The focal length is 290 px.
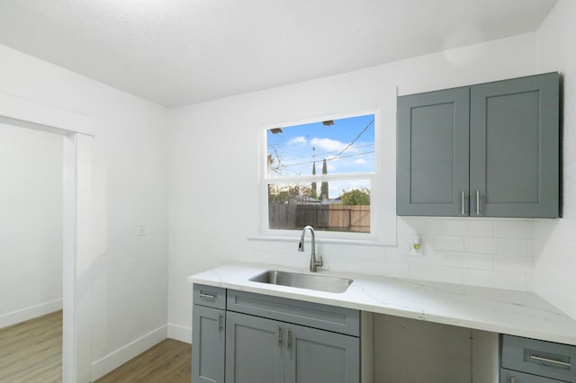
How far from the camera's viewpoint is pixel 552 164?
60.7 inches

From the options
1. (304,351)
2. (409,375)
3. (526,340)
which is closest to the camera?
(526,340)

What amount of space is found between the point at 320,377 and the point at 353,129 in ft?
5.96

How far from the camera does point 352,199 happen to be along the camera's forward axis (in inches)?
96.9

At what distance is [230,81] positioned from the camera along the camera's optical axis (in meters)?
2.53

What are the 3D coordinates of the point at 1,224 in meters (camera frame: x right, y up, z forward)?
(-3.30, -0.38, 3.38)

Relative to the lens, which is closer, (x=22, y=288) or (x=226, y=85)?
(x=226, y=85)

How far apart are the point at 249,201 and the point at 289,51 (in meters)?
1.35

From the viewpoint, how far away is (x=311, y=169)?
2.64 metres

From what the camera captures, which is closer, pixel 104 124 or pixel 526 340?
pixel 526 340

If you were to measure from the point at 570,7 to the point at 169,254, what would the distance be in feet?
11.7

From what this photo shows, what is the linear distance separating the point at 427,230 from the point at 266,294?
4.00ft

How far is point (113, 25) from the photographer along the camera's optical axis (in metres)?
1.71

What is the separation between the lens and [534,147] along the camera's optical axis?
62.7 inches

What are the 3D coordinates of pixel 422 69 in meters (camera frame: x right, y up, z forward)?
(0.98, 0.88, 2.13)

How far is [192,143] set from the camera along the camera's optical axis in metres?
3.09

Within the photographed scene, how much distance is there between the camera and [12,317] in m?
3.39

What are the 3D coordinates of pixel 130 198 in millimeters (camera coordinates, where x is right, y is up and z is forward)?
(-1508, -65, 2818)

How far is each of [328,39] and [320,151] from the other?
37.7 inches

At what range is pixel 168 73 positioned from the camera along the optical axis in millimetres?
2367

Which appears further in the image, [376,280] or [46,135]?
[46,135]

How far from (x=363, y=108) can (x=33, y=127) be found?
248 cm

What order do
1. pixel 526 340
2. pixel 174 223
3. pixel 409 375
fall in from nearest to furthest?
pixel 526 340, pixel 409 375, pixel 174 223
